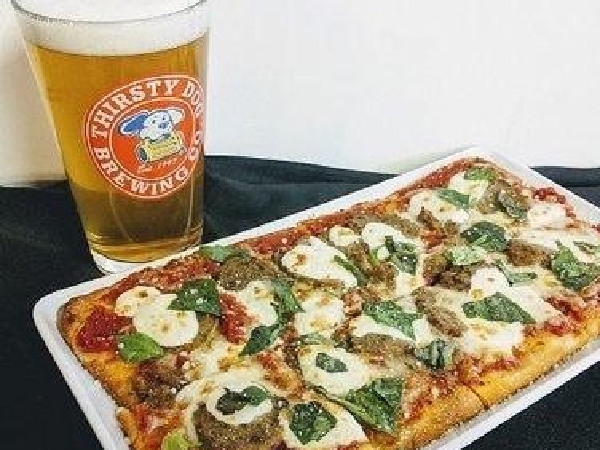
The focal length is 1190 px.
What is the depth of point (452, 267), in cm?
56.0
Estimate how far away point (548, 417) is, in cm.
51.4
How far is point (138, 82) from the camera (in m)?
0.523
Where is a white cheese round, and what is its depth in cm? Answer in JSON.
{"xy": [165, 321], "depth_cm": 50.9}
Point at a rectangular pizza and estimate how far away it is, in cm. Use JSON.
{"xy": [347, 340], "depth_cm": 51.4}
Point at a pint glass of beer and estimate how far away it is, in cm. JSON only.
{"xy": [123, 101], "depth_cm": 52.4}
